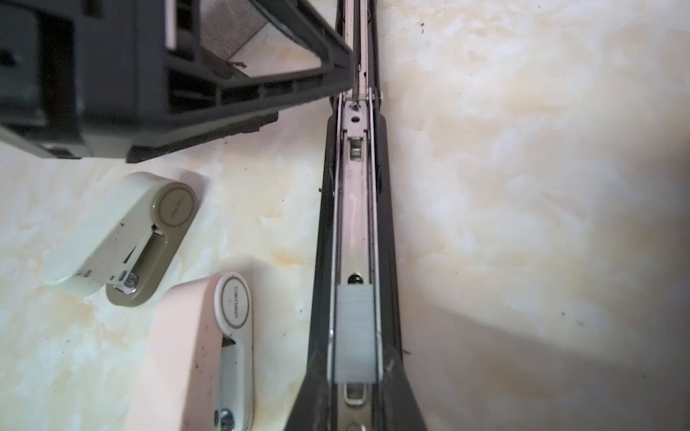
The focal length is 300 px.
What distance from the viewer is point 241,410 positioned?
0.12 m

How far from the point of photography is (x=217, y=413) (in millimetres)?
121

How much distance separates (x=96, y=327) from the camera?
0.548 feet

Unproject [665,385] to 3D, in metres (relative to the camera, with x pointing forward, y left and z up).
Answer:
(0.098, -0.105, -0.052)

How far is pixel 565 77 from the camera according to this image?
0.14 metres

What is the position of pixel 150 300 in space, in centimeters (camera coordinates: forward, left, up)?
(16.4, 10.4, -4.2)

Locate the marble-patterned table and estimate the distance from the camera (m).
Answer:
(526, 160), 0.135 m

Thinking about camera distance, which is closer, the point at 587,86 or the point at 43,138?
the point at 43,138

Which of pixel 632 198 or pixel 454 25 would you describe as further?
pixel 454 25

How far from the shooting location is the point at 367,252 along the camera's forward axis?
0.369ft

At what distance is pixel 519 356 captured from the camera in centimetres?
11.1

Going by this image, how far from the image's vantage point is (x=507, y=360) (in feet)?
0.37

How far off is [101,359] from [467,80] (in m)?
0.24

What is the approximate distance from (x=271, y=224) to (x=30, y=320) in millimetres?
155

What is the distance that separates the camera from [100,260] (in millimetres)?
138

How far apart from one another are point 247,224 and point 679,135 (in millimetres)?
204

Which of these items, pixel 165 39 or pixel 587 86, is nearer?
pixel 165 39

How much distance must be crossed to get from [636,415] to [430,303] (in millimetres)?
71

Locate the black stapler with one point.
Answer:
[354, 207]
